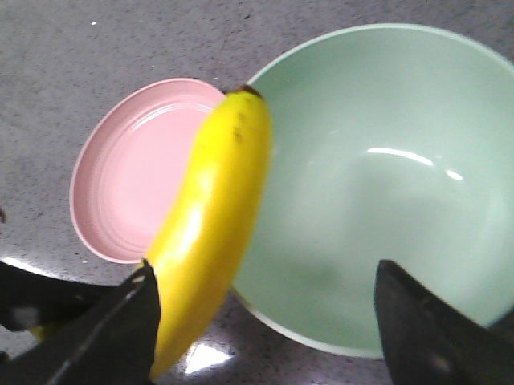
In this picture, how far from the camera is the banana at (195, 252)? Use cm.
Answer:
17.7
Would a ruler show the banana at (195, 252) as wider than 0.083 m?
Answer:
no
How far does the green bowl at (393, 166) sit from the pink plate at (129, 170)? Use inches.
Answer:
10.8
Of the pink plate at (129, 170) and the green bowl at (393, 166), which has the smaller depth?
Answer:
green bowl
